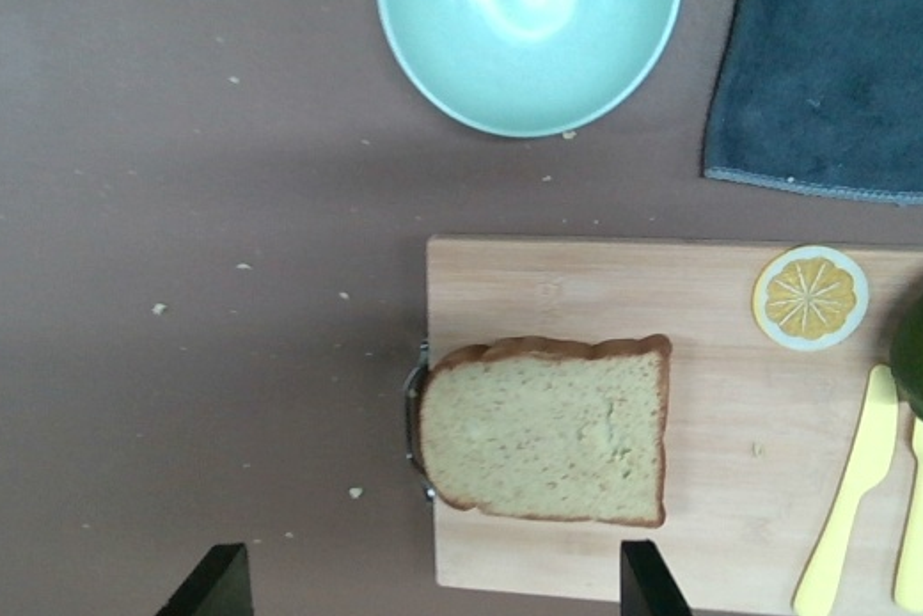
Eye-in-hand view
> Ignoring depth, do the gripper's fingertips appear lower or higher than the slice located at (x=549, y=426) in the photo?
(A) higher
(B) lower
B
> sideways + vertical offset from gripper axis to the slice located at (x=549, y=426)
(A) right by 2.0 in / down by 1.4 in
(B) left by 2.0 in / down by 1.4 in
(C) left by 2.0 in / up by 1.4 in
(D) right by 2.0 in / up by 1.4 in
A
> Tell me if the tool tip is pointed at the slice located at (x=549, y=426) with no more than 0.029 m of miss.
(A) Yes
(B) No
B
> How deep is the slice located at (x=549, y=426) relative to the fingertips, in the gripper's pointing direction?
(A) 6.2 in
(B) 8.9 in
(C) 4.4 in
B
